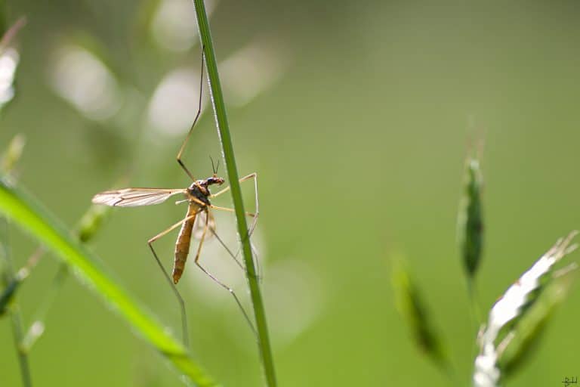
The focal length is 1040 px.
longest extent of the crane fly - 4.5 centimetres
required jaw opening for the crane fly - 2.5 centimetres
